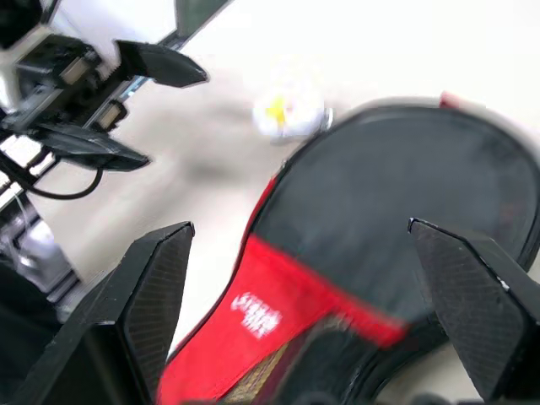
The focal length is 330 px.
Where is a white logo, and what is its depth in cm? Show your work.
Position in the image: (261, 320)
Opposite edges: (244, 325), (263, 303)
Apparent size = √((263 - 244)² + (325 - 303)²) = 29 px
True size ≈ 1.9 cm
Depth = focal length × true size / apparent size = 330 × 1.9 / 29 = 21.6 cm
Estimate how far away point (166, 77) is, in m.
0.253
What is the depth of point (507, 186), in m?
0.191
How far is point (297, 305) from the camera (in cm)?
20.6
